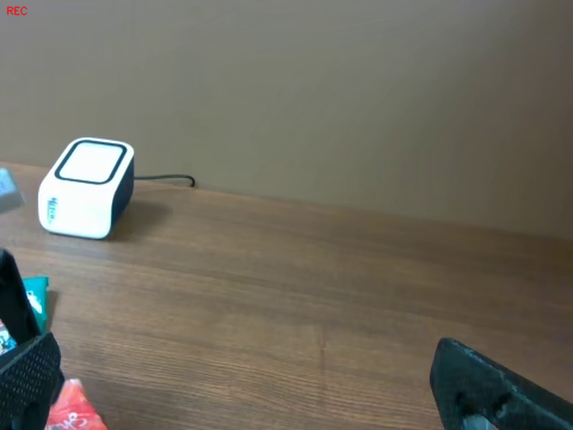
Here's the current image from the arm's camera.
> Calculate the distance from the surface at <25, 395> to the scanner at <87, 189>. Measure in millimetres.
401
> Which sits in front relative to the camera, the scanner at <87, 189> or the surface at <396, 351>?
surface at <396, 351>
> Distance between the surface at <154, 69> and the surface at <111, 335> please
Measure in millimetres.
381
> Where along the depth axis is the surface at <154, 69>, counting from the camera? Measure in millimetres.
537
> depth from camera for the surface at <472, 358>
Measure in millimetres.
84
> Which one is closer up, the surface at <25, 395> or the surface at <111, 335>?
surface at <25, 395>
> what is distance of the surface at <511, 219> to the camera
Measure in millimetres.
647
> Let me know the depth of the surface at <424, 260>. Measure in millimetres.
529
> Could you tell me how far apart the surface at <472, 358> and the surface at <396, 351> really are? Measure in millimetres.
306
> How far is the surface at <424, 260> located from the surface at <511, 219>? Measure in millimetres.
217
